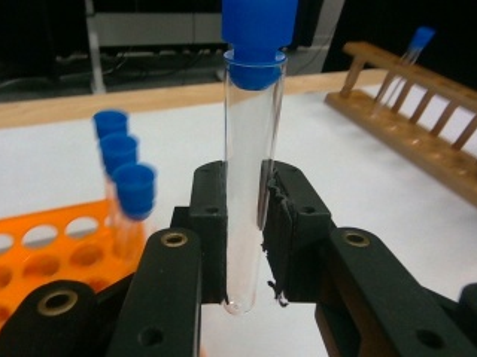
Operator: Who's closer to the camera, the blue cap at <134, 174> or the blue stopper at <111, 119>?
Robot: The blue cap is in front.
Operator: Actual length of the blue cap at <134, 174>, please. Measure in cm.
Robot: I make the blue cap at <134, 174> about 2.2 cm.
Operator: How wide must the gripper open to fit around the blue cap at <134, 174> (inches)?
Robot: My estimate is 0.6 in.
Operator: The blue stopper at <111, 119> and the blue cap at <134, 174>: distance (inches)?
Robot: Just about 1.6 in.
